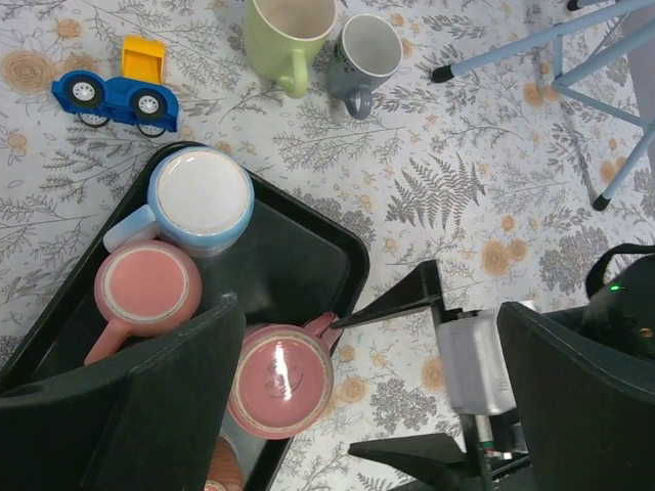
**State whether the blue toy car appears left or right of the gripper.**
left

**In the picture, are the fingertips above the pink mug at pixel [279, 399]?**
yep

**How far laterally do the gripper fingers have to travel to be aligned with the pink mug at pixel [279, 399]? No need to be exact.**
7 cm left

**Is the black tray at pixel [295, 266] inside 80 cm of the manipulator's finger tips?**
yep

